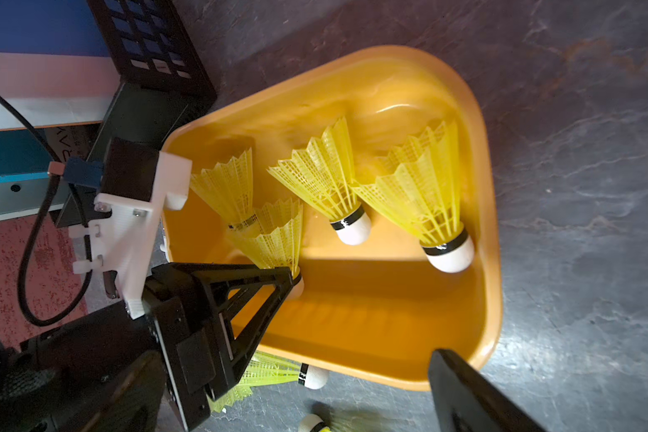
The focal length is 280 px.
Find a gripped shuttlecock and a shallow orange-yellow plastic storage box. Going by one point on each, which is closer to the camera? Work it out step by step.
Gripped shuttlecock: at (318, 172), depth ≈ 17.5 cm
Shallow orange-yellow plastic storage box: at (379, 309), depth ≈ 21.0 cm
Compare the depths: 17.5 < 21.0
Answer: gripped shuttlecock
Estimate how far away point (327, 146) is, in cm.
17.0
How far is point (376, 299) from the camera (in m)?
0.216
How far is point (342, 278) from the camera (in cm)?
23.2
